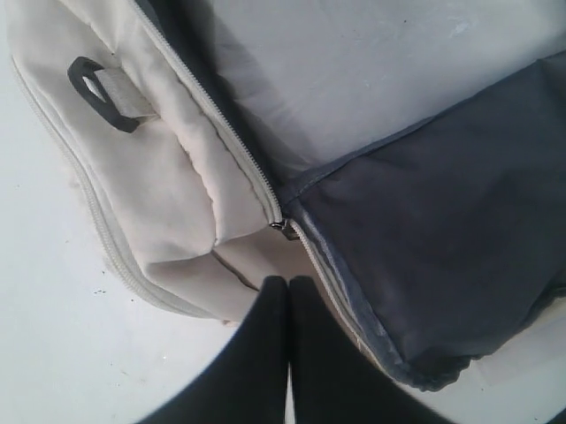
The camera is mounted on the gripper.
> distance from camera to the zip @ (283, 224)? [inches] Just the number.
9.7
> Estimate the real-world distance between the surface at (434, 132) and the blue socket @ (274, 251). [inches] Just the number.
Not visible.
